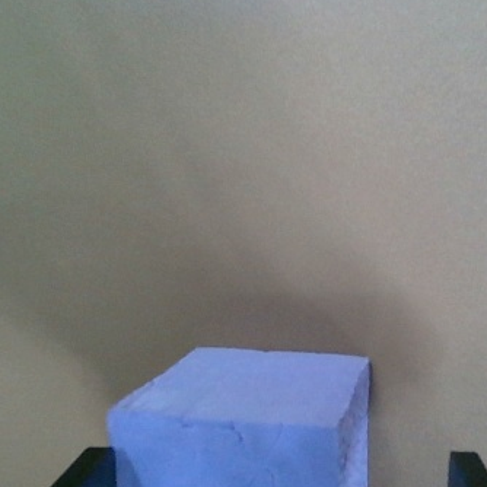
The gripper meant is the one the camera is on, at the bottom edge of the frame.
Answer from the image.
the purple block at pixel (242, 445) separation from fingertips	1.4 inches
